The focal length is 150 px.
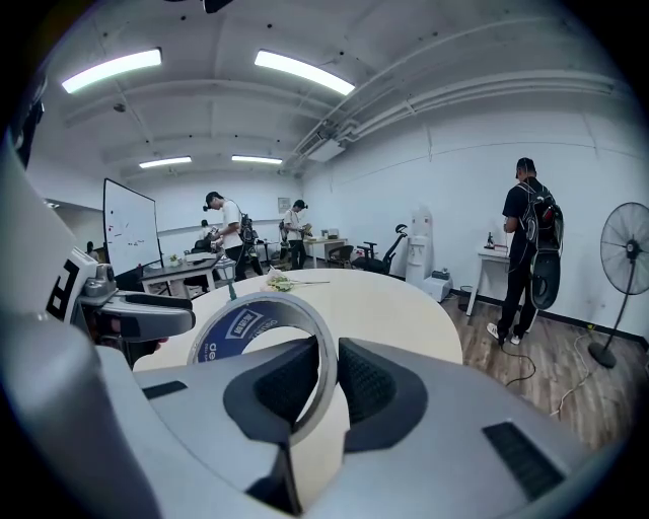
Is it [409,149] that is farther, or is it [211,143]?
[211,143]

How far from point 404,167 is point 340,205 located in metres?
1.867

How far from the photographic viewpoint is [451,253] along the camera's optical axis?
197.6 centimetres

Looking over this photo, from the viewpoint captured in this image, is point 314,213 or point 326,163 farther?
point 314,213

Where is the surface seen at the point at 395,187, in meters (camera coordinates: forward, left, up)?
(2.546, -1.306, 1.446)

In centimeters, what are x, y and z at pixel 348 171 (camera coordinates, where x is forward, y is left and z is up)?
(343.1, -55.0, 228.6)

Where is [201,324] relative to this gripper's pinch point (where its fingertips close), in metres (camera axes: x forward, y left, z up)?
(0.293, 0.398, -0.144)

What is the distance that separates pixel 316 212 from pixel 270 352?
5.018 m

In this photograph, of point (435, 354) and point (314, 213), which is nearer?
point (435, 354)

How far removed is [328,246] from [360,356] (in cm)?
440.9

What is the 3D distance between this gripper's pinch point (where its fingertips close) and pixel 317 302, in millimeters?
446

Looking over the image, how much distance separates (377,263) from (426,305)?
6.908 feet

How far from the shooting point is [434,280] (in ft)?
6.629

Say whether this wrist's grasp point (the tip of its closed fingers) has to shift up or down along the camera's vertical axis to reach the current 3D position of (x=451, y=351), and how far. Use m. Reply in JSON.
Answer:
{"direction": "down", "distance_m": 0.134}

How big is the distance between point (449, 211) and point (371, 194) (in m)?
1.602

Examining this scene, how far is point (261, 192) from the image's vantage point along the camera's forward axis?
14.887ft

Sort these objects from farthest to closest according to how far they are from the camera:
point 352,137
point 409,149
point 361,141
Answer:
point 361,141 > point 352,137 > point 409,149

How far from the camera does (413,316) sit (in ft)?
1.322

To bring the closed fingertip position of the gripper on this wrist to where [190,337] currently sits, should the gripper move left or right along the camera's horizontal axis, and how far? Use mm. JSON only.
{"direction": "left", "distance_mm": 386}

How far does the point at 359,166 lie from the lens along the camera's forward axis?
3.127 meters

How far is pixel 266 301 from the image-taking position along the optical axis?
108 millimetres

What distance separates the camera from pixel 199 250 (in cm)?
222.6

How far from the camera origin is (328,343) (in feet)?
0.291

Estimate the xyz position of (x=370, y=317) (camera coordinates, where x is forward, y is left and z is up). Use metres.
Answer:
(0.424, -0.130, -0.156)

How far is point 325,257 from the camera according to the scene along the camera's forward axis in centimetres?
476.4

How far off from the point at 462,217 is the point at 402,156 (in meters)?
1.524

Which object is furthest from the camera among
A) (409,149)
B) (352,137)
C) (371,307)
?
(352,137)
